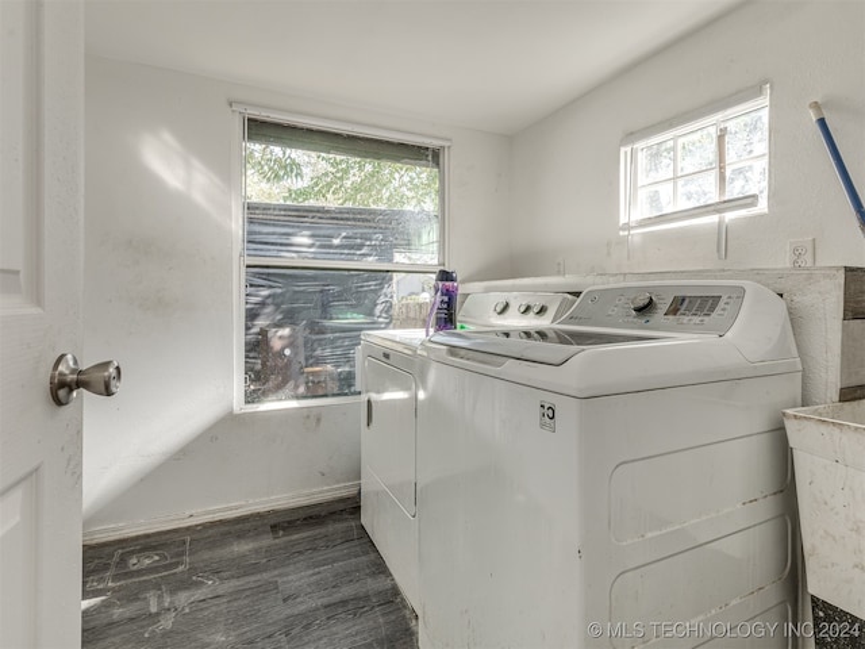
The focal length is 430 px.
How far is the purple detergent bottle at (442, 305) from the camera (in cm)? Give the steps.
Edge pixels: (444, 269), (441, 331)
Actual span: about 23.7 cm
Span in the image = sqrt((444 - 441)^2 + (331 - 269)^2) = 62 px
Depth = focal length * actual span / span in the image = 430 * 23.7 / 62 = 164.4 cm
